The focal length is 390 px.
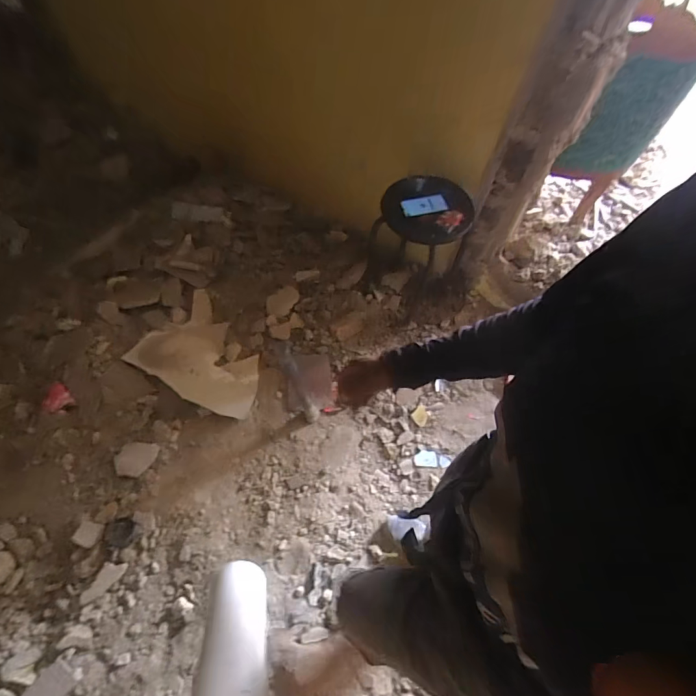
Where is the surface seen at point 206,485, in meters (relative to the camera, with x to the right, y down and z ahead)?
(-0.502, 0.486, 1.376)

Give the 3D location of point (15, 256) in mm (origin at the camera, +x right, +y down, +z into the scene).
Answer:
(-1594, -438, 1865)

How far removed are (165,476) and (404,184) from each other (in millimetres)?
1317

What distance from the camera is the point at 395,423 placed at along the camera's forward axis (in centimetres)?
151.5

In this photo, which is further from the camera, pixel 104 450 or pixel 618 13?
pixel 104 450

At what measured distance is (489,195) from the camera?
52.89 inches

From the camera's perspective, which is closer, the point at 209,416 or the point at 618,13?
the point at 618,13

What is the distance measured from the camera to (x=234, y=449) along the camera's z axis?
1432 mm

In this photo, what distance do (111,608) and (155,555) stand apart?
0.18m

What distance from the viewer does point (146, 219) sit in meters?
1.98

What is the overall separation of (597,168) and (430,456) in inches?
49.78

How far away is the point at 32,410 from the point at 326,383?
1077mm

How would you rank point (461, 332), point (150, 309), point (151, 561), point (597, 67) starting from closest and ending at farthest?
1. point (461, 332)
2. point (597, 67)
3. point (151, 561)
4. point (150, 309)

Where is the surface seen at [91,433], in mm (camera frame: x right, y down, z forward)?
(-935, 311, 1416)

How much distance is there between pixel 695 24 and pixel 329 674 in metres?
2.10

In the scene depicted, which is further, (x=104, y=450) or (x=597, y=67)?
(x=104, y=450)

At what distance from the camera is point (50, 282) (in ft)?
6.58

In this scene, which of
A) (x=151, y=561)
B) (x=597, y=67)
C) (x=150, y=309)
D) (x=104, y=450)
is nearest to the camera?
(x=597, y=67)

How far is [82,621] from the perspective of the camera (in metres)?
1.19

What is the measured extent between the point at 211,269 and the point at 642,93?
171.1 centimetres

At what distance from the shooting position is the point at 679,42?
1.10m

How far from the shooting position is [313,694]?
112.9cm

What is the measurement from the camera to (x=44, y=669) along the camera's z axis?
1126mm
